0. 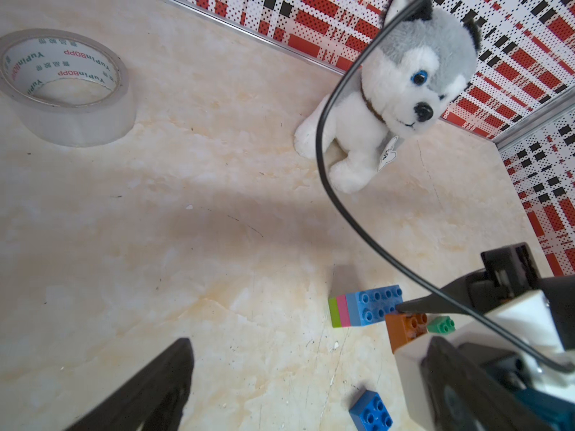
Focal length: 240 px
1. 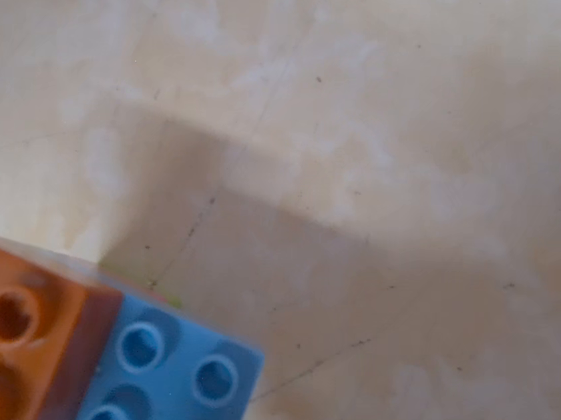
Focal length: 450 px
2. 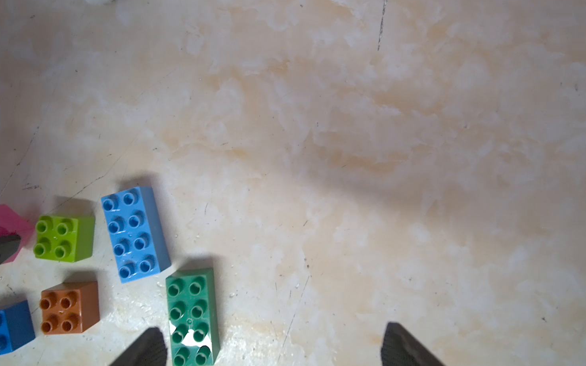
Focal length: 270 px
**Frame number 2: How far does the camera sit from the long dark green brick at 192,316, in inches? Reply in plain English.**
The range from the camera to the long dark green brick at 192,316 is 7.4 in.

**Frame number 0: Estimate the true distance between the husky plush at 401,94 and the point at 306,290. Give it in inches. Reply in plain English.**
Measured in 3D, the distance from the husky plush at 401,94 to the point at 306,290 is 9.0 in.

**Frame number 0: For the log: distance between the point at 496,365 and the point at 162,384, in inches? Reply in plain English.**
The point at 496,365 and the point at 162,384 sit about 4.8 in from each other.

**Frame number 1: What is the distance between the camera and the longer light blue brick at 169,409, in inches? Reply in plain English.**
Along the camera's viewing axis, the longer light blue brick at 169,409 is 3.4 in out.

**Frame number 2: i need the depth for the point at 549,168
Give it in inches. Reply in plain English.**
From where the picture was taken, the point at 549,168 is about 9.3 in away.

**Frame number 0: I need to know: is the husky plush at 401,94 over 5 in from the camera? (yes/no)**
Yes.

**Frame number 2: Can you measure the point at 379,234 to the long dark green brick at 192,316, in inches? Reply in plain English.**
The direct distance between the point at 379,234 and the long dark green brick at 192,316 works out to 6.2 in.

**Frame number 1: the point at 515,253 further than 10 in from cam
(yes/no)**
No.

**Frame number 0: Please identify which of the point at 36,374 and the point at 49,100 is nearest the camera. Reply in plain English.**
Of the point at 36,374 and the point at 49,100, the shallower in depth is the point at 36,374.

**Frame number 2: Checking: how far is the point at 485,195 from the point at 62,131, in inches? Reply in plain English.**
distance from the point at 485,195 to the point at 62,131 is roughly 14.0 in

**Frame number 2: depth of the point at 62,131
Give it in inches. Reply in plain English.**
From where the picture was taken, the point at 62,131 is about 8.3 in away.

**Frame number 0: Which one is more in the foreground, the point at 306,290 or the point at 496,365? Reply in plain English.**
Of the point at 306,290 and the point at 496,365, nearest the camera position is the point at 496,365.

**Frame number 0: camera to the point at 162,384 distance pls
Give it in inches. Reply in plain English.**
The distance between the lens and the point at 162,384 is 3.3 in.

